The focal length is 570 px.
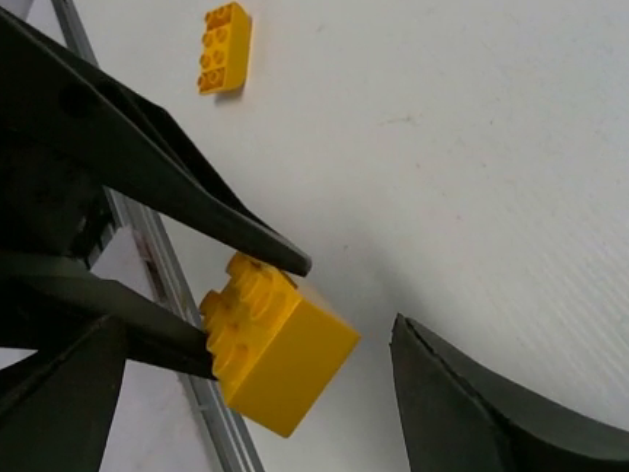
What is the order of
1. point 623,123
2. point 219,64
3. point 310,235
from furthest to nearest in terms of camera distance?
point 219,64, point 310,235, point 623,123

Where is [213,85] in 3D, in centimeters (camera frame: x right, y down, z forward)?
(-7.3, -10.8, 41.3)

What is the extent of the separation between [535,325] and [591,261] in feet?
0.118

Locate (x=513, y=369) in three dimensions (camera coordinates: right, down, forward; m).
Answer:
(0.089, 0.060, 0.257)

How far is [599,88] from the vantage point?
0.250m

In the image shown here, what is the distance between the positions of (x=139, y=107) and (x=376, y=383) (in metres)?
0.193

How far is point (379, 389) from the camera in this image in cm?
30.4

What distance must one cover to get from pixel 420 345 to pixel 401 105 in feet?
0.719

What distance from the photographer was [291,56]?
387 millimetres

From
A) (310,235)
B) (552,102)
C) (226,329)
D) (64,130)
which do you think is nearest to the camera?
(64,130)

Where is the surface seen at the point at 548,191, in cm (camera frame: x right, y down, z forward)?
(10.3, -1.9, 25.8)

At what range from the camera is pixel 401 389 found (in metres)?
0.142

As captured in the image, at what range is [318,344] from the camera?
136 millimetres

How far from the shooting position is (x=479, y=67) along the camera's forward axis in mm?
290

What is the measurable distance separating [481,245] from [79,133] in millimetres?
199

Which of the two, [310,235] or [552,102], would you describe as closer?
[552,102]

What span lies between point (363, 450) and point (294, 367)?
0.193 m

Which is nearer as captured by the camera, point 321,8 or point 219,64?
point 321,8

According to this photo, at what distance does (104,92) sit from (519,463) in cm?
14.8

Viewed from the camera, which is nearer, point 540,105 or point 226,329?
point 226,329

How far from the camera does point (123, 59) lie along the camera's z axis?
56.0 cm

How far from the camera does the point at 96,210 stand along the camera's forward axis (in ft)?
1.814

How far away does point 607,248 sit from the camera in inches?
9.37
